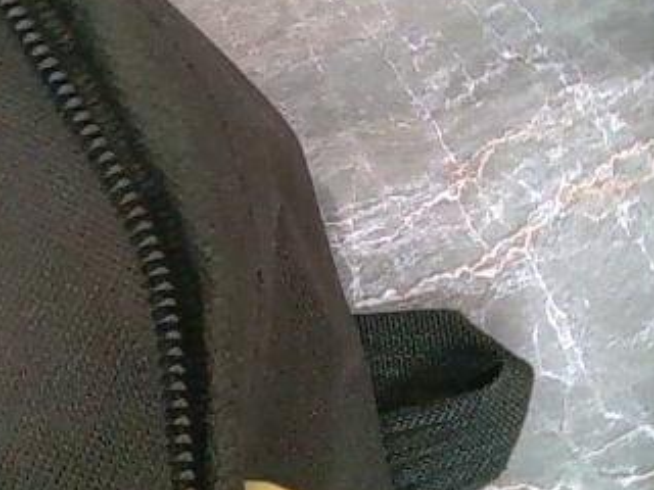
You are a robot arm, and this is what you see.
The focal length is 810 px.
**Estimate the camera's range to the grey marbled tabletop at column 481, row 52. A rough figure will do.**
19 centimetres

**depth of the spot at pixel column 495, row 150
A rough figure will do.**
19 centimetres

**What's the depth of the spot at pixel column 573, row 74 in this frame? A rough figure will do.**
19 centimetres

